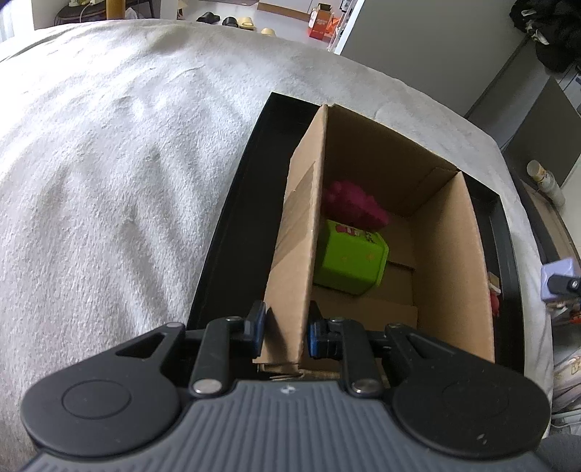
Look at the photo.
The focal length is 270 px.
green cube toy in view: yep
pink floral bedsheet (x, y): not in the image
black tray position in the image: column 232, row 225
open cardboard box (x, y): column 450, row 261
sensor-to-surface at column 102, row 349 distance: 15.7 centimetres
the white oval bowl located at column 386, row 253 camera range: white oval bowl not found
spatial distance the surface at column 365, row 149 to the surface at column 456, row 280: 13.5 centimetres
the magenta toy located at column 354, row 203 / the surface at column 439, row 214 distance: 8.9 centimetres
